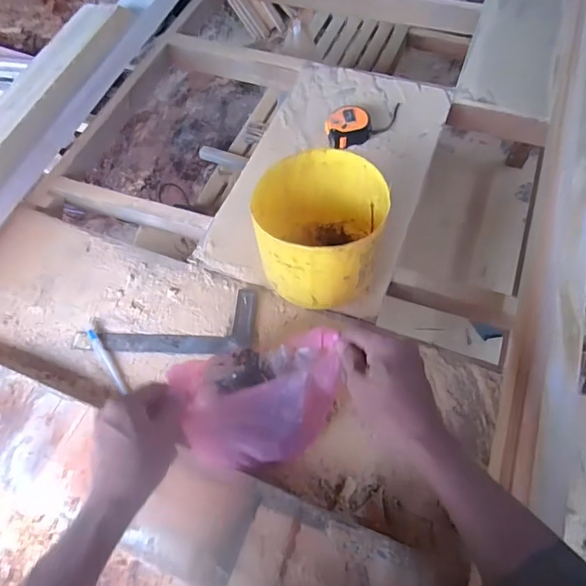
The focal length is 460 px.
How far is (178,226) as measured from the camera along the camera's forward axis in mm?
760

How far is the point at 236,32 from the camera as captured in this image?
236.4 cm

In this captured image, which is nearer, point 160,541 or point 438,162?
point 160,541

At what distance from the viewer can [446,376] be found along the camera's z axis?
59.7 cm

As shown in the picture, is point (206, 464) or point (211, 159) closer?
point (206, 464)

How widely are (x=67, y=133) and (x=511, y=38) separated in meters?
0.92

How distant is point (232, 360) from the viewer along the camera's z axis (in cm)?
52.8

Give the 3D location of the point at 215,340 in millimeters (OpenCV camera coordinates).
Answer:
(-107, 65, 627)

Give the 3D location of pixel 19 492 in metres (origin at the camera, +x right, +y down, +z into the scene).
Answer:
(-0.309, 0.226, 0.515)

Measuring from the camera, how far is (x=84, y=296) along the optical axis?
2.203 ft

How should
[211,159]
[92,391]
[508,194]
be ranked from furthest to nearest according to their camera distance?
[508,194], [211,159], [92,391]

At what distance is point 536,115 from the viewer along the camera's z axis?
812mm

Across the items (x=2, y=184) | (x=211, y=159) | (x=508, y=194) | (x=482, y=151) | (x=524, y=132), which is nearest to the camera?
(x=2, y=184)

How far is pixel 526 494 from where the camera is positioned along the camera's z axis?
435 millimetres

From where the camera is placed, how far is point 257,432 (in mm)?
500

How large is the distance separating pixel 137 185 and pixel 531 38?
1.47 metres

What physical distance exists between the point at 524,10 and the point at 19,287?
117.5cm

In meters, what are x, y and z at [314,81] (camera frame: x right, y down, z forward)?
(0.042, -0.419, 0.903)

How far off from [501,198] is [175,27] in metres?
1.27

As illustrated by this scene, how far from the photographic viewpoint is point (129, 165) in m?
1.91

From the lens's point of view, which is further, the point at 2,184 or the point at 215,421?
the point at 2,184

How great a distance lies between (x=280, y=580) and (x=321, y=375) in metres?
0.21

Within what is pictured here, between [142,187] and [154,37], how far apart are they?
981mm
